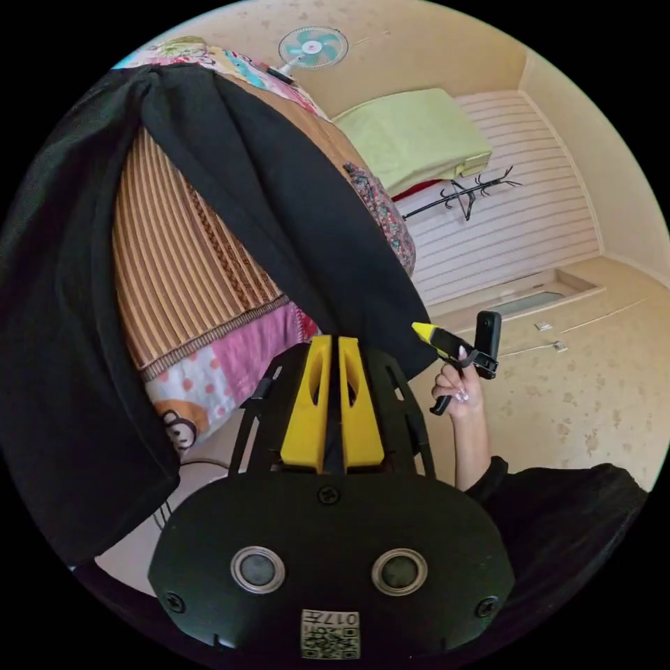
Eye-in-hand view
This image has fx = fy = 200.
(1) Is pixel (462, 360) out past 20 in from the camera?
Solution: no
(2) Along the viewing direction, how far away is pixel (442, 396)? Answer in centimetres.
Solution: It's roughly 28.6 cm from the lens.
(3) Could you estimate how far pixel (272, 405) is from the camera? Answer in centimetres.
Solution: Around 7.8 cm.
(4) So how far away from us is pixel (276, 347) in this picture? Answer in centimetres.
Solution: Pixel (276, 347) sits about 23.0 cm away.
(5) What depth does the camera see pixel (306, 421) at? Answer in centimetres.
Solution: Maybe 7.3 cm.
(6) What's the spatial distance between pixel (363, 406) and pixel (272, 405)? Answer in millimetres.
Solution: Roughly 39 mm in a straight line.
